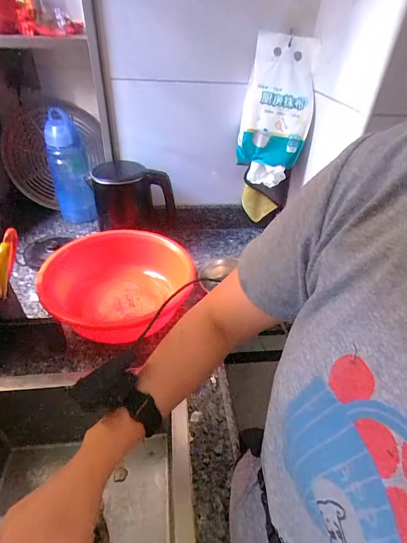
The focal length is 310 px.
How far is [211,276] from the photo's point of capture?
781 mm

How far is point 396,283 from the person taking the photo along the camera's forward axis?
0.579 ft

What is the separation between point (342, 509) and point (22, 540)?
0.844 ft

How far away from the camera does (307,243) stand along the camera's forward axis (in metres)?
0.245

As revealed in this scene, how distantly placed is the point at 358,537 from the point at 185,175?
1067 mm

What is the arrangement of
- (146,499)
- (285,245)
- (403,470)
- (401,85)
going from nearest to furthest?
(403,470) < (285,245) < (401,85) < (146,499)

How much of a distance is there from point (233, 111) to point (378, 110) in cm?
47.8

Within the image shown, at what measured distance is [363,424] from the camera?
177mm

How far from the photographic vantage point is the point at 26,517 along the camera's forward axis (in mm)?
270

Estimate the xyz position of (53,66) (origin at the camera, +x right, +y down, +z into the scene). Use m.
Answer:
(-0.345, -0.470, 0.720)

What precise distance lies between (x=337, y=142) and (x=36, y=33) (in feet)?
2.310

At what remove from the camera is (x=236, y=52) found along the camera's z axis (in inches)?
26.84

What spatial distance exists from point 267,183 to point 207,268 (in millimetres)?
257

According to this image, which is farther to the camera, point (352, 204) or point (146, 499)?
point (146, 499)

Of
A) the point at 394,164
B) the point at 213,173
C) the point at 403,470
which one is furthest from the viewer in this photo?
the point at 213,173

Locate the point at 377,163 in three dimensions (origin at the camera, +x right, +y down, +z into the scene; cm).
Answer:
(11.5, -7.1, 20.6)

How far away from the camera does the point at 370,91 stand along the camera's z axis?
0.711 metres

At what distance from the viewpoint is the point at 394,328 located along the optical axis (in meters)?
0.172

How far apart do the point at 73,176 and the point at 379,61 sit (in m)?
0.827

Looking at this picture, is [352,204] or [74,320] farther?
[74,320]

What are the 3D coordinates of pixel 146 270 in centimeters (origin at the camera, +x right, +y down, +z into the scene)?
(-13.9, -0.2, 76.2)

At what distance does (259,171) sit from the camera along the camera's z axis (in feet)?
2.478

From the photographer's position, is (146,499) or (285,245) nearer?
(285,245)
